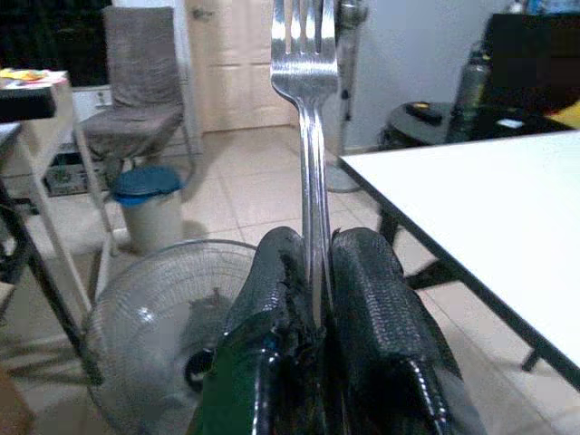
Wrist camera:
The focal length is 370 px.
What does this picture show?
A gripper with dark fingers holds a metal fork upright in a tiled room with tables, a chair and a bin.

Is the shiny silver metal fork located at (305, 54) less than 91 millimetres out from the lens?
no

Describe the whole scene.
Two dark gripper fingers hold a silver fork with its tines pointing up, above a light tiled floor. A white-topped table is on the right, and a round wire grille like a fan's is at the lower left. Farther back are a grey chair, a small bin with a blue lid, a closed door and a dark round table with a bottle on it.

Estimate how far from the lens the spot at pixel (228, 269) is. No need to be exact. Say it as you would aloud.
six hundred sixty-four millimetres

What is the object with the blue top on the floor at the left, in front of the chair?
A small bin with a lid

